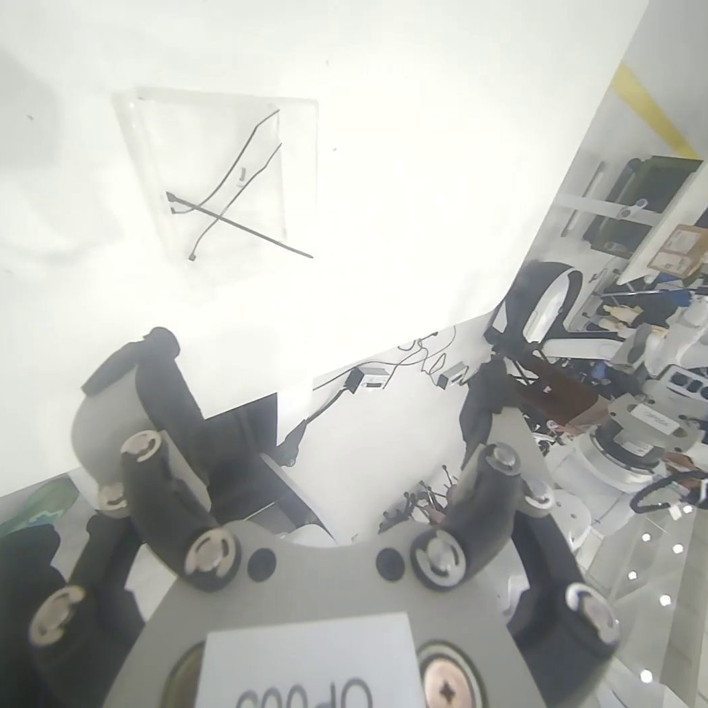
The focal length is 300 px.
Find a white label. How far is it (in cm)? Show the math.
Pixel: (354, 662)
Opposite edges: (203, 660), (416, 660)
Size in the image = 416 − 203 = 213 px
Real size ≈ 3.3 cm
Distance from the camera = focal length × real size ÷ size in the image = 300 × 3.3 ÷ 213 = 4.6 cm
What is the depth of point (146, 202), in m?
0.178
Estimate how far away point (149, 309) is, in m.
0.210
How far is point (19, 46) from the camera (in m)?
0.126
